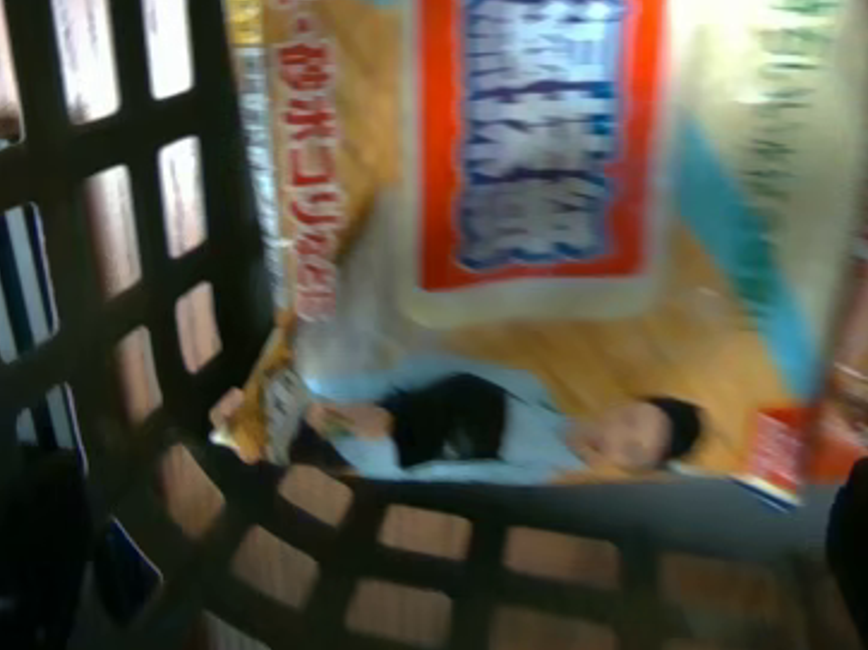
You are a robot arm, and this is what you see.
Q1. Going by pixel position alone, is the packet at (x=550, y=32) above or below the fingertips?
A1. above

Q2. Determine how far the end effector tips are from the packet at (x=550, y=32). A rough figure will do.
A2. ~7 cm

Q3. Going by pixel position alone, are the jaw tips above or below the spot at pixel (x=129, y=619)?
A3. above

